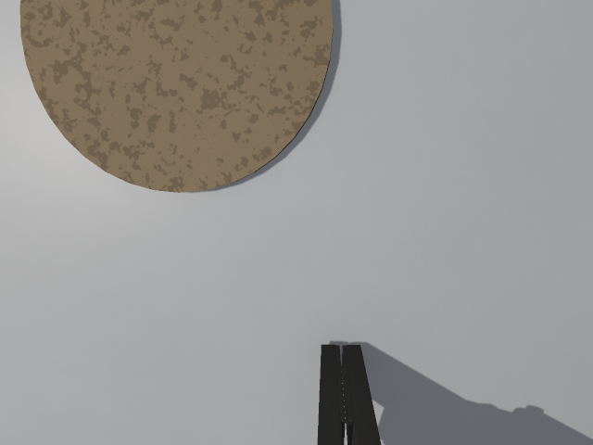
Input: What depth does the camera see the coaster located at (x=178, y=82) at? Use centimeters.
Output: I'd estimate 12.8 centimeters.
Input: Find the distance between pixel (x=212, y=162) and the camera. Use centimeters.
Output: The depth is 13.2 centimeters.
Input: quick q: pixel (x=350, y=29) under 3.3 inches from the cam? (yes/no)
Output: No.
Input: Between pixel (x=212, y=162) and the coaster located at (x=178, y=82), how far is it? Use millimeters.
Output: Around 27 millimeters.
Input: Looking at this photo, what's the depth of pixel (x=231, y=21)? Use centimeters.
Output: About 12.4 centimeters.
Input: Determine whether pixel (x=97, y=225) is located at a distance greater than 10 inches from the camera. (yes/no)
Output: No.
